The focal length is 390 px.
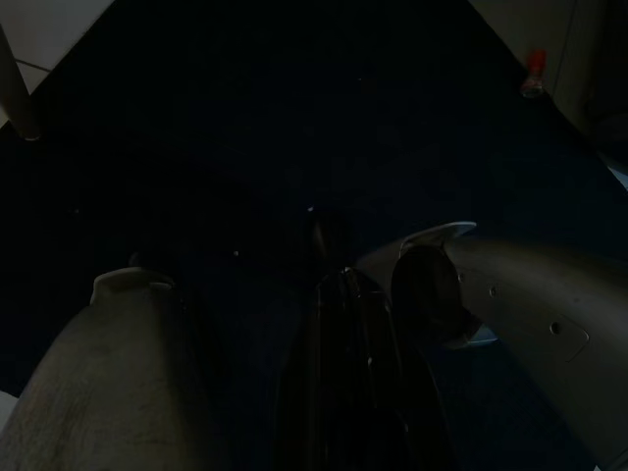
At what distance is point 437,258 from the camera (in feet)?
1.011

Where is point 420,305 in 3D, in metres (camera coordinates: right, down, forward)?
(0.083, 0.052, 0.307)

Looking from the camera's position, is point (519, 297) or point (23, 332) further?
point (23, 332)

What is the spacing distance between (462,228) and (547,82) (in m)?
0.635

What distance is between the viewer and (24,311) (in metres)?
0.536

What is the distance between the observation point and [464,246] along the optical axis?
29.3 cm

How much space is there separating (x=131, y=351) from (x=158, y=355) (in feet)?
0.036

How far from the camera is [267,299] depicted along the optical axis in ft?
2.090

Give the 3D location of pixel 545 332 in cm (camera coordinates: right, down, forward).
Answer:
(12.1, 4.8, 20.3)

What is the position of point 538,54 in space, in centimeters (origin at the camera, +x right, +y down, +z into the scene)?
(43.0, -35.9, 73.9)

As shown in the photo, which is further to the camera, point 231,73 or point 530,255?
point 231,73

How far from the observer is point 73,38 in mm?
543

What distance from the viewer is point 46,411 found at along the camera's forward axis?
12.4 centimetres

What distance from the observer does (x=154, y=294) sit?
21.9 cm

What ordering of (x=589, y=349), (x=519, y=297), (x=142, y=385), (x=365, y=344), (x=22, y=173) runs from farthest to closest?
(x=22, y=173) → (x=519, y=297) → (x=589, y=349) → (x=142, y=385) → (x=365, y=344)

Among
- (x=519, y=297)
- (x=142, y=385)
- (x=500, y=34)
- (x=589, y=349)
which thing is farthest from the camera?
(x=500, y=34)

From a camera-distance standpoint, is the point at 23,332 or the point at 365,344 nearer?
the point at 365,344

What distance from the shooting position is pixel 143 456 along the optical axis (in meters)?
0.106

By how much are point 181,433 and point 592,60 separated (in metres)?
1.047

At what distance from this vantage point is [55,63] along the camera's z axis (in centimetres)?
53.6

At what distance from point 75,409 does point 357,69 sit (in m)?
0.653
